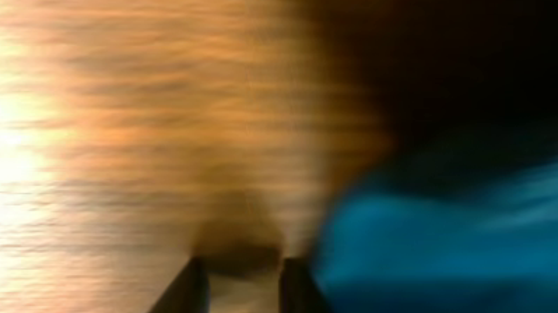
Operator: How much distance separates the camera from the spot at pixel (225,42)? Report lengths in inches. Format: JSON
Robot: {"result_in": 3}
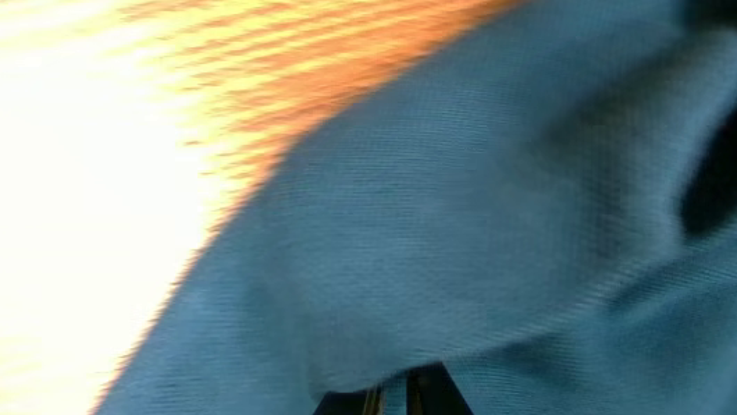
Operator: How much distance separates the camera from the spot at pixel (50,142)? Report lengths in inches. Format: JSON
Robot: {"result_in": 4}
